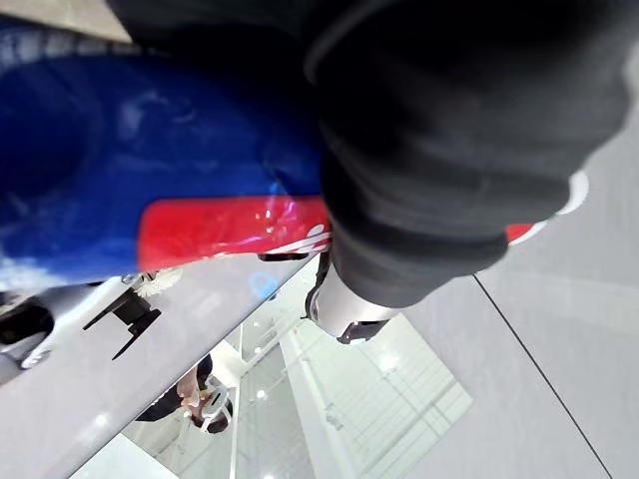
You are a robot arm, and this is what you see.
**Question:** From where this photo was taken, how far away is the point at <136, 356> (inches)?
**Answer:** ~22.1 in.

**Question:** The point at <305, 201> — depth (inches)?
**Answer:** ~3.5 in.

**Question:** Depth of the point at <503, 282> from the viewer (inches)?
**Answer:** ~31.4 in.

**Question:** Am I right that the point at <129, 409> is closer to the camera than the point at <22, 274>, or not?
**Answer:** No.

**Question:** How far away does the point at <334, 213> sit from the point where this was shot (inches)?
**Answer:** ~3.1 in.

**Question:** Checking: how far is the point at <277, 174> from my camera right now (inches)?
**Answer:** ~3.3 in.

**Question:** Distance of the point at <136, 356> relative to the point at <22, 274> (inches)?
**Answer:** ~22.7 in.

